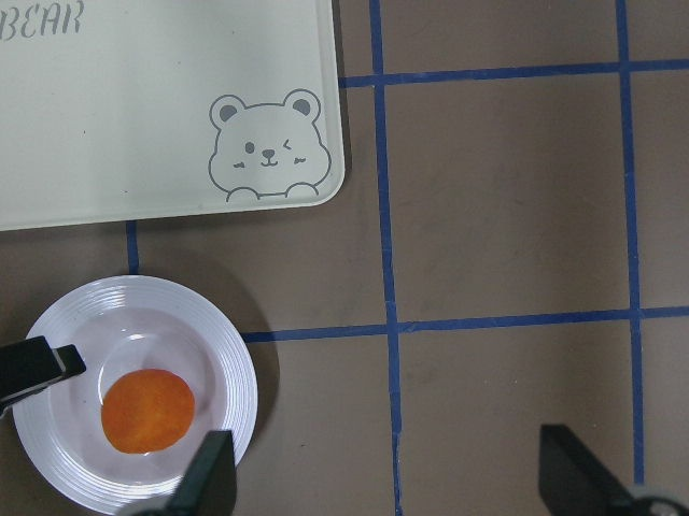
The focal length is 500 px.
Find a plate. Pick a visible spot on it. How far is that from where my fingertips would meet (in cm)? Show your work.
Where the fingertips would meet: at (384, 441), depth ≈ 16.0 cm
Plate: at (127, 323), depth ≈ 46.6 cm
Forward = object depth - fingertip depth = 46.6 - 16.0 = 30.6 cm
Right of the fingertips ≈ -22.0 cm
Down from the fingertips ≈ 0.4 cm
Total distance = √(forward² + right² + down²) = √(30.6² + (-22.0)² + 0.4²) = 37.7 cm
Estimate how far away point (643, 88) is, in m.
0.48
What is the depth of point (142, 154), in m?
0.47
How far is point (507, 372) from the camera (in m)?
0.49
